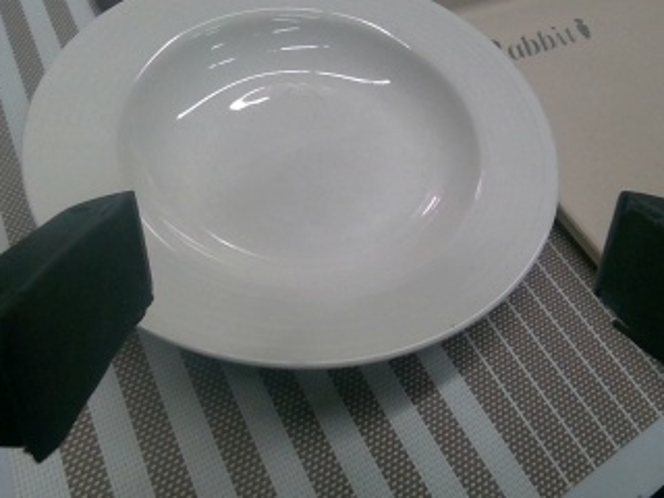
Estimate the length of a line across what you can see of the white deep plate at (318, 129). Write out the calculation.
Actual size ≈ 20.1 cm
Opposite edges: (25, 183), (557, 183)
Size in the image = 557 − 25 = 532 px
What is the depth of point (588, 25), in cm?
29.4
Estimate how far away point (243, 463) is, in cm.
14.8
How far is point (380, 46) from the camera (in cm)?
23.1
